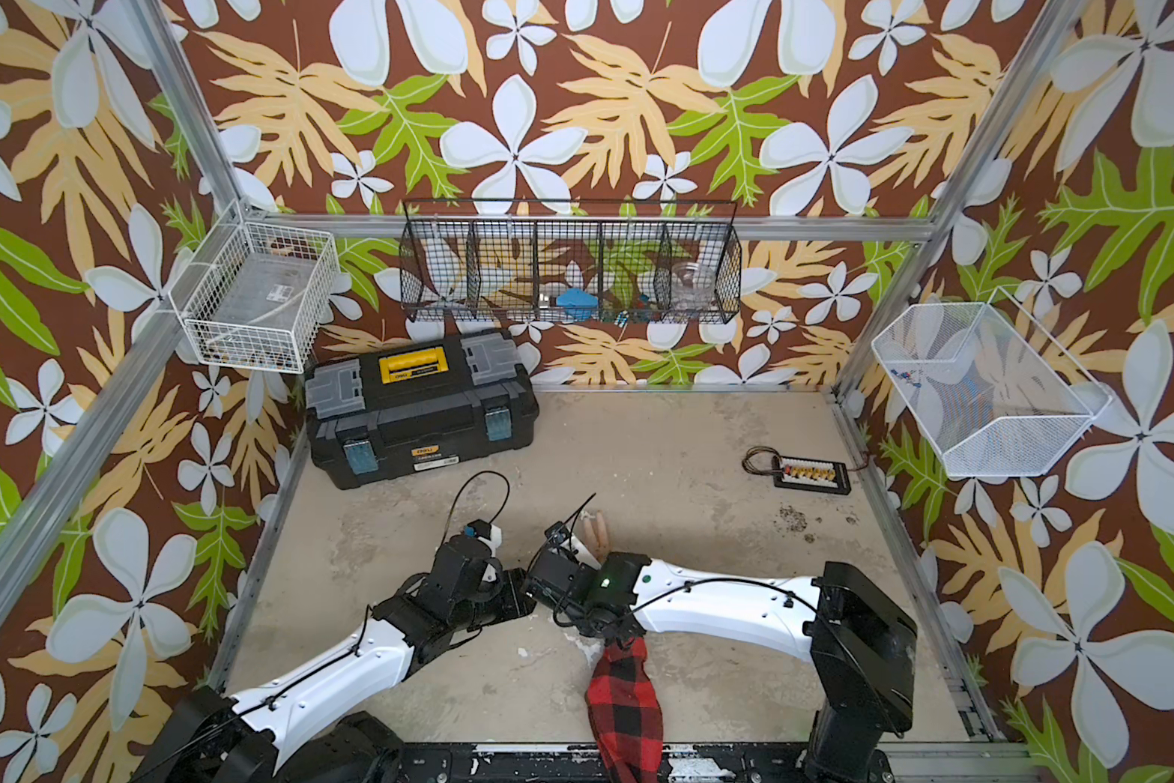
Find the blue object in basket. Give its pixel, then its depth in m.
(580, 306), 0.954 m
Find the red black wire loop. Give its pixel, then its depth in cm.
(776, 468), 108.3 cm
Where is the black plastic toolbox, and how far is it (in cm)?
(420, 407), 97.0 cm
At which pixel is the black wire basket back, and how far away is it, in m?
(515, 258), 1.003 m
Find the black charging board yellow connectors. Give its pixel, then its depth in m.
(798, 473), 1.065 m
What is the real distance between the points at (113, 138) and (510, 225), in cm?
53.7
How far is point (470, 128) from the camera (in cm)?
83.8
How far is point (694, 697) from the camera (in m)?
0.83
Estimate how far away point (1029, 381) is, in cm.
76.4
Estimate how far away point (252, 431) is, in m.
1.00
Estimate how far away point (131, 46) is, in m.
0.72
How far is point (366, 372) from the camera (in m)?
1.01
